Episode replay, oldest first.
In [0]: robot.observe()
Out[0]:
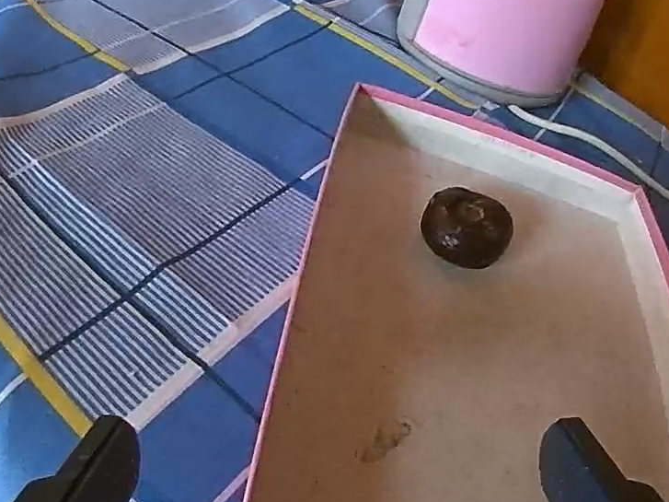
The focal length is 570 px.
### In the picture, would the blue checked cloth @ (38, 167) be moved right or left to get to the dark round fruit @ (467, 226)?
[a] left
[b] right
[b]

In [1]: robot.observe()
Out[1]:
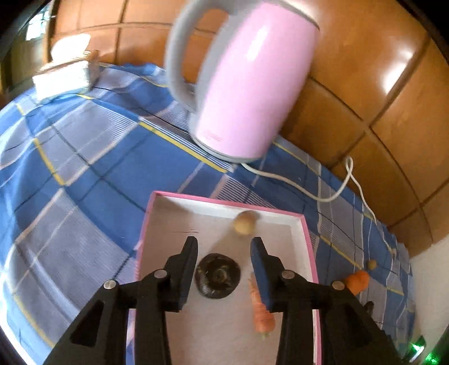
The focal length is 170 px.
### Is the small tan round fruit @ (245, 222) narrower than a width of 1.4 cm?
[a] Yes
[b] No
[b]

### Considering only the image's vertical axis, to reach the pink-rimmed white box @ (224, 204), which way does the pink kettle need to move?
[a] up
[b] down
[b]

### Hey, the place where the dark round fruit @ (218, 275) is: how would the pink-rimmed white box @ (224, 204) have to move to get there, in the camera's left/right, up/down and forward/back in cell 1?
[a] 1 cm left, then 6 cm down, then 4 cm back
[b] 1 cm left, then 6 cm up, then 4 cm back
[a]

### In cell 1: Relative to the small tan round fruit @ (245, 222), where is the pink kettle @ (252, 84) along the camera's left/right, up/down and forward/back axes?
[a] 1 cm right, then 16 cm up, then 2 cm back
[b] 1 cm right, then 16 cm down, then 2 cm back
[a]

